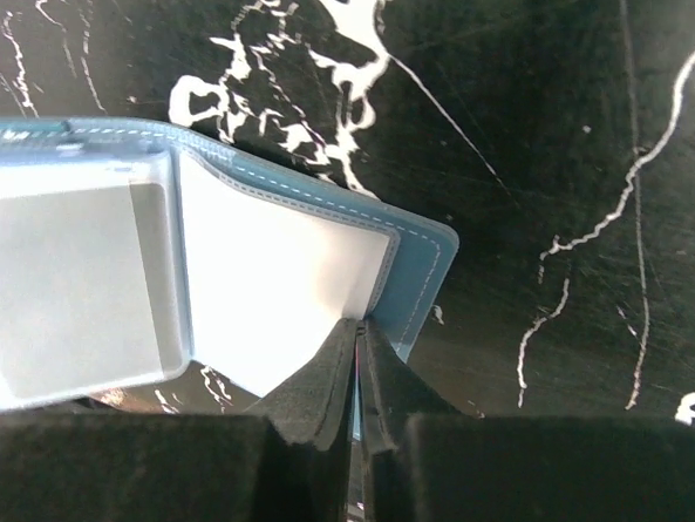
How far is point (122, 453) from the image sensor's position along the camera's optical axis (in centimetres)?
3.2

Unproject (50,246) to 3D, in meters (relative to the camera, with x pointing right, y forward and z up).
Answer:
(-0.077, 0.132, 0.004)

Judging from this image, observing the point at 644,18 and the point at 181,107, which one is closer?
the point at 644,18

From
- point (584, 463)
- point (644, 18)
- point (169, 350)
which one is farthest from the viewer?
point (169, 350)

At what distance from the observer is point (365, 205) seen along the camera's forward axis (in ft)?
0.403

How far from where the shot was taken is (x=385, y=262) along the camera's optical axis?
12.9cm

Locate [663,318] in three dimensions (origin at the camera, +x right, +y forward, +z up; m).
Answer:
(0.071, 0.112, -0.013)

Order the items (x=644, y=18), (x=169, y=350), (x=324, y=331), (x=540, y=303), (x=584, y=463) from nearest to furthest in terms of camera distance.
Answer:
(x=584, y=463) → (x=644, y=18) → (x=540, y=303) → (x=324, y=331) → (x=169, y=350)

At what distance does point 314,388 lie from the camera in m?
0.090

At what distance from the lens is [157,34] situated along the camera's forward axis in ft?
0.377

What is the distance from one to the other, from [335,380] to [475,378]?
0.235 feet

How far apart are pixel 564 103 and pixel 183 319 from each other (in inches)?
5.25

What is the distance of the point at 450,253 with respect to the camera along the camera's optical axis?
123mm

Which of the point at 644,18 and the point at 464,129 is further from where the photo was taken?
the point at 464,129

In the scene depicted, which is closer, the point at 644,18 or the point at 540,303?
the point at 644,18

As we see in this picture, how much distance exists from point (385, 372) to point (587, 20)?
0.232 feet

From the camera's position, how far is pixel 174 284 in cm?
15.8

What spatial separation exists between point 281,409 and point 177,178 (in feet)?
0.265

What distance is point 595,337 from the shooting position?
123mm

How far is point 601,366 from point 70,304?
14.7 centimetres

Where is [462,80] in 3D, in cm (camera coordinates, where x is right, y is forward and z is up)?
(2.2, 9.5, 3.4)

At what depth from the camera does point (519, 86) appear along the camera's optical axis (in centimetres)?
9.2

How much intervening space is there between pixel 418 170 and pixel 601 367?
0.071 m
